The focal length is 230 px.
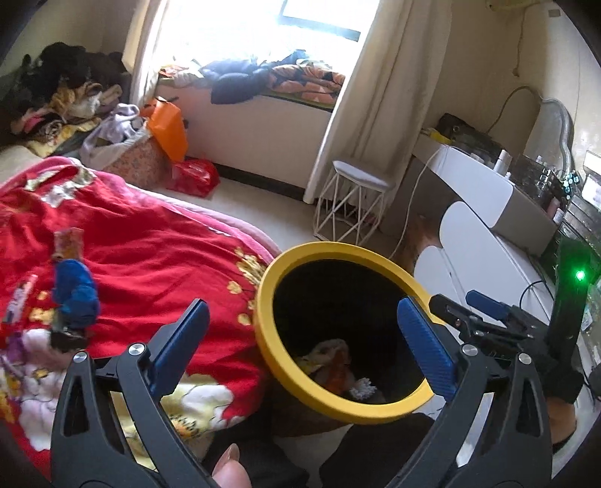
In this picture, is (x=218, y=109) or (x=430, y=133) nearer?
(x=430, y=133)

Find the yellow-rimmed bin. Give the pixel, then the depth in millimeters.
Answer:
[285,262], 300 millimeters

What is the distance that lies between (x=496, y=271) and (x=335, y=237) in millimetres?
945

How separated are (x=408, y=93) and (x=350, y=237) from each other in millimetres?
923

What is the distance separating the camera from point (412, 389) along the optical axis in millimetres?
232

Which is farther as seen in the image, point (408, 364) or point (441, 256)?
point (441, 256)

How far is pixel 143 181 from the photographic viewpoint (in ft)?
3.88

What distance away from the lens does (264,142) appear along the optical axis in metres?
1.42

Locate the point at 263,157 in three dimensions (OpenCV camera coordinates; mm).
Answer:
(-247, -553, 1481)

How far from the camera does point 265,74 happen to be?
113.4 cm

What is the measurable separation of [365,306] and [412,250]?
859mm

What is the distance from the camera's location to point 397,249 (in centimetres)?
137.6

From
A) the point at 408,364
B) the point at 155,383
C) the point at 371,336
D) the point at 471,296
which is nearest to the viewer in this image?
the point at 155,383

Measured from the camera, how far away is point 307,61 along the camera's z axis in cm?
114.6

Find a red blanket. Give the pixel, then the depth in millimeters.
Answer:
[150,255], 263 millimeters

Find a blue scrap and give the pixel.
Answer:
[76,289]

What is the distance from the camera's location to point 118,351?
0.15 m

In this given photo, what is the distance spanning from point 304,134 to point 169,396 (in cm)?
144.5

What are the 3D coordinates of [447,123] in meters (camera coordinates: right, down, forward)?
(0.858, -0.676, 1.024)

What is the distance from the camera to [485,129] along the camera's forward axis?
995mm
